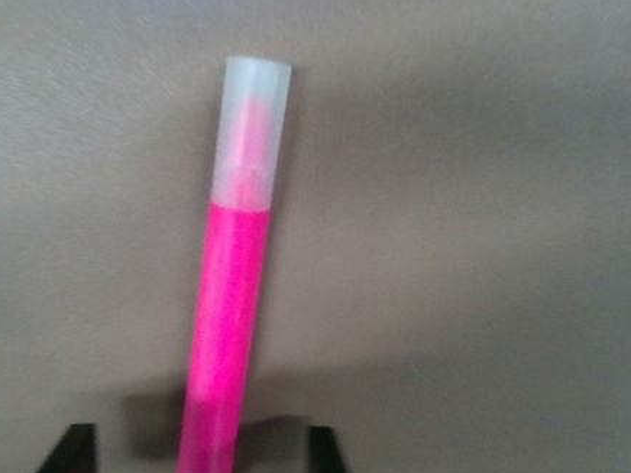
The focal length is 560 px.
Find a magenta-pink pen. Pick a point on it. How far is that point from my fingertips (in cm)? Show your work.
Where the fingertips would meet: at (205, 454), depth: about 16.4 cm
Magenta-pink pen: at (256, 86), depth: about 13.5 cm
Forward = object depth - fingertip depth = 13.5 - 16.4 = -2.9 cm
Right of the fingertips: about 1.4 cm
Down from the fingertips: about -10.0 cm
Distance = sqrt(forward^2 + right^2 + down^2) = sqrt((-2.9)^2 + 1.4^2 + (-10.0)^2) = 10.5 cm
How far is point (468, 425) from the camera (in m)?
0.16
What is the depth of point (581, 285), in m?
0.15
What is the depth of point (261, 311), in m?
0.16
